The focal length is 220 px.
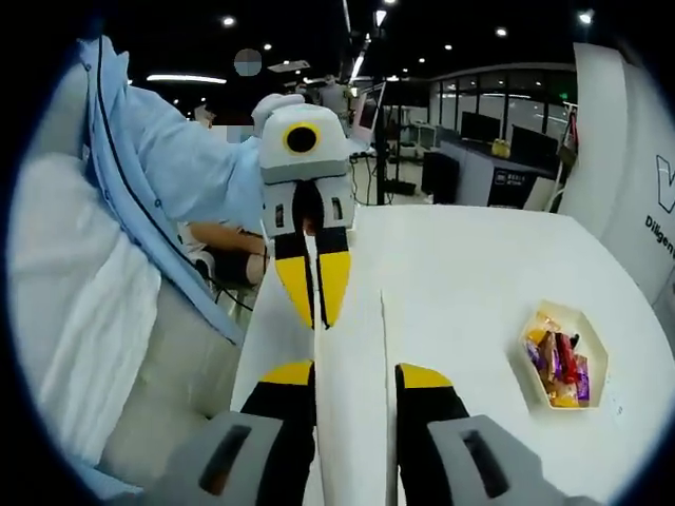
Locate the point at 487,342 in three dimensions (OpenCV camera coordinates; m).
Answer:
(0.202, 0.115, 0.267)

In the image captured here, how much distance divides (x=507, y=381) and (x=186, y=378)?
421 millimetres

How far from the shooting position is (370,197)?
2.64m

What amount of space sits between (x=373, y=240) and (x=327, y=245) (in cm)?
32.9

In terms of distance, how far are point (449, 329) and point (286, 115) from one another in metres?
0.33

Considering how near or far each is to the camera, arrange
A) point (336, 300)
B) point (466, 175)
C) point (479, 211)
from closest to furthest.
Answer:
point (336, 300) → point (479, 211) → point (466, 175)

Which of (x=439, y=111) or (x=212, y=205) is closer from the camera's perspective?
(x=212, y=205)

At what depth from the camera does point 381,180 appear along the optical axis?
0.91 meters

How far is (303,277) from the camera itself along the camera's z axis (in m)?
0.15

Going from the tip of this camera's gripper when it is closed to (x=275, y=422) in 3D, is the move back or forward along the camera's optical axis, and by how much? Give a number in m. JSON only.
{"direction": "back", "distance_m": 0.072}

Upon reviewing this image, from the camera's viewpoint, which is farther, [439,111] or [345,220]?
[439,111]

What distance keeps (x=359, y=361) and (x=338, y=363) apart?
2.7cm

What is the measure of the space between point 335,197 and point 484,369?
11.03 inches

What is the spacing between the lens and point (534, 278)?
0.36 meters

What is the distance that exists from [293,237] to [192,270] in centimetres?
22.4

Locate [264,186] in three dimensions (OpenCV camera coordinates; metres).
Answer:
(-0.079, -0.071, 0.186)

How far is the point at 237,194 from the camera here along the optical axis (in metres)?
0.23

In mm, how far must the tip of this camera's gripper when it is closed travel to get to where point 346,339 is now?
174

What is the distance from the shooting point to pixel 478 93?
308.6 centimetres

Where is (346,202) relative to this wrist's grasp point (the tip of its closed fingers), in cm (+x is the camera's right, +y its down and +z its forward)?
(-1.4, -10.5, 5.0)

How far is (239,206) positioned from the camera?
0.780 ft

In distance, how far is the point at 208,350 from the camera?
26.1 centimetres

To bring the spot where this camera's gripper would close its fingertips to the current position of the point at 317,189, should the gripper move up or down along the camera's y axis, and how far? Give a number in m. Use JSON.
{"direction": "up", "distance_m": 0.119}

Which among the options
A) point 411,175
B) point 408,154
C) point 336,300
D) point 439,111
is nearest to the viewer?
point 336,300

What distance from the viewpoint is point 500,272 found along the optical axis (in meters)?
0.38

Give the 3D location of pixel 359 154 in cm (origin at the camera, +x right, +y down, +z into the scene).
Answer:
(3.1, -35.9, 67.3)

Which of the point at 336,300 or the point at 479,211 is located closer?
the point at 336,300
